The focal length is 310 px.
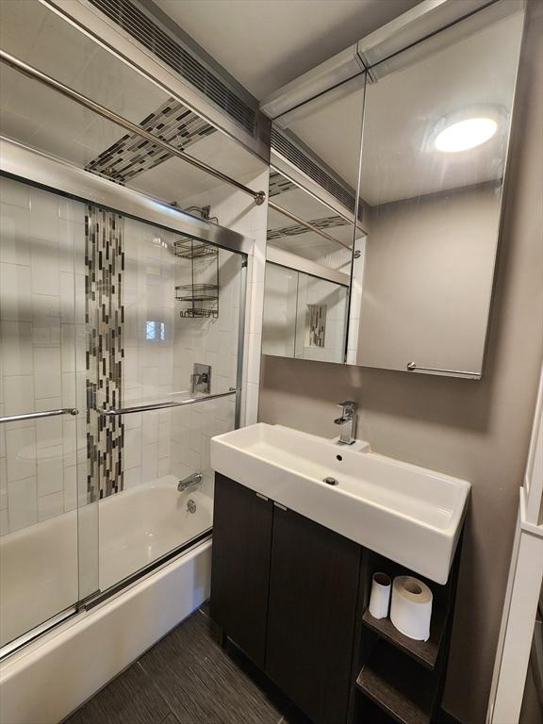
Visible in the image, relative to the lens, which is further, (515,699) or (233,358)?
(233,358)

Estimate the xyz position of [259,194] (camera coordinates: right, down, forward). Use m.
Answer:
(-0.06, -0.88, 1.62)

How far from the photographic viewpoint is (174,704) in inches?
46.3

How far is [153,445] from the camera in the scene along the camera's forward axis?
7.06 feet

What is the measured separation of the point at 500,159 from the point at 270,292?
3.40 feet

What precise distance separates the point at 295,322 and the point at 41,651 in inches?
62.3

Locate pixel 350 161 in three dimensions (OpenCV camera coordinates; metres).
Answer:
(0.33, -0.85, 1.30)

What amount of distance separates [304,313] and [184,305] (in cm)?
95

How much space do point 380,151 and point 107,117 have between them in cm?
101

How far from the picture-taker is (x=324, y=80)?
1.25 meters

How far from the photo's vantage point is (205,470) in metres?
2.01

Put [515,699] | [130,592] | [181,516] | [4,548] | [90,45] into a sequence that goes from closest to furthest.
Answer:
[515,699]
[90,45]
[130,592]
[4,548]
[181,516]

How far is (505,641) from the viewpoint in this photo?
2.66 ft

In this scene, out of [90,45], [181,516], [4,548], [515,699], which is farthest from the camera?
[181,516]

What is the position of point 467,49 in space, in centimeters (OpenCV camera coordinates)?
(64, -102, 100)

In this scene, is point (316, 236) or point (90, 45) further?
point (316, 236)

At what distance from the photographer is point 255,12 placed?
109cm

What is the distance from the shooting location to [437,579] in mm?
803

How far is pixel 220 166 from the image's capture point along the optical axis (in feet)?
5.38

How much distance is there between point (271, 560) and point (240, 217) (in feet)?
5.54

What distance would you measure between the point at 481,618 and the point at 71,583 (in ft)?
5.51

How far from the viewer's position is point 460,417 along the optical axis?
3.54 ft
